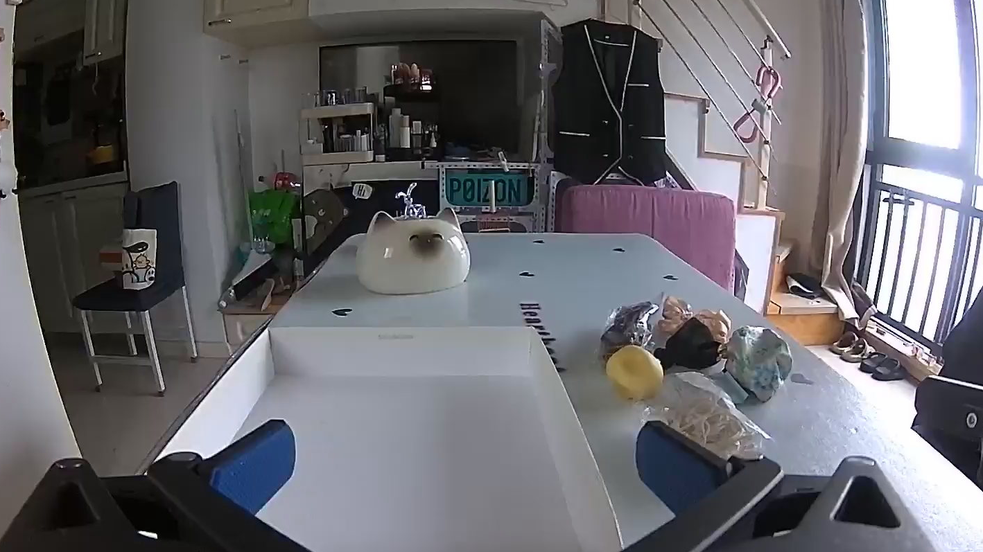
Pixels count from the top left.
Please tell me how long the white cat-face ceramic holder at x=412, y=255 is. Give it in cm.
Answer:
17.3 centimeters
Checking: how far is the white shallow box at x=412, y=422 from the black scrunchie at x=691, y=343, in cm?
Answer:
30.8 centimeters
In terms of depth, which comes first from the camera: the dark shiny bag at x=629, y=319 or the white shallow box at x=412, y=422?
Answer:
the white shallow box
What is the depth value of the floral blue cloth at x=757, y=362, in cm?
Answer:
44.8 centimeters
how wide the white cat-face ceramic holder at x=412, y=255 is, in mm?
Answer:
116 millimeters
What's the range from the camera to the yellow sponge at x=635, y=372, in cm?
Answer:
45.0 centimeters
